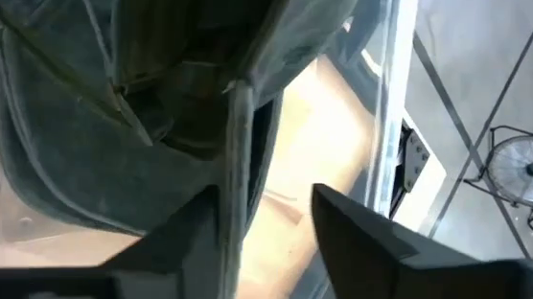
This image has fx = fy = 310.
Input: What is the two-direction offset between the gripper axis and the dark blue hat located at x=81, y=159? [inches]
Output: Move the gripper 4.7 in to the left and 0.9 in down.
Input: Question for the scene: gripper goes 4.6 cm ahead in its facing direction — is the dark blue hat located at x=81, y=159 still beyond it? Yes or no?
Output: Yes.
